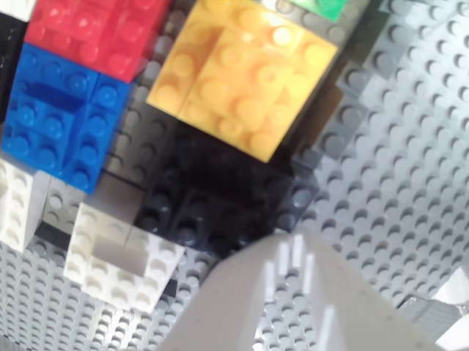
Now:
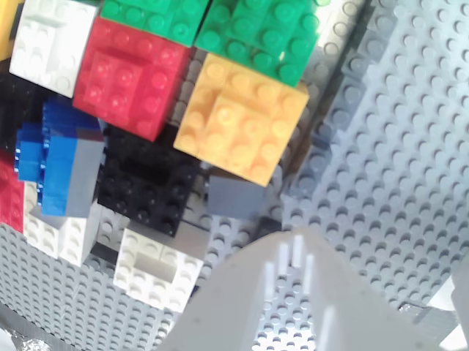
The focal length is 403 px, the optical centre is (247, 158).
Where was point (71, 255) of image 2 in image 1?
[12, 237]
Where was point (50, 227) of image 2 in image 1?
out of view
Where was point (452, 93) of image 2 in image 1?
out of view
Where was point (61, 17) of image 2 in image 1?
out of view
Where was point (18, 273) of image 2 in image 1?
out of view
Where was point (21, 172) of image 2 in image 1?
out of view
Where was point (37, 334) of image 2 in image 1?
out of view
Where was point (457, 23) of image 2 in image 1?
out of view
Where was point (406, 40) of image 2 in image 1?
out of view
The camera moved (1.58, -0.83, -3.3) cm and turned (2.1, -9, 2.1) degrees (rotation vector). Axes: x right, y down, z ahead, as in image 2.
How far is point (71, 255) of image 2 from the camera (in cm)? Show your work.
Match in image 1: (12, 237)
Lens distortion: too large to triangulate
Depth by eye ≈ 14.4 cm
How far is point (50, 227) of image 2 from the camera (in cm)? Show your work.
Match in image 1: out of view, so can't triangulate
Depth by eye ≈ 12.9 cm
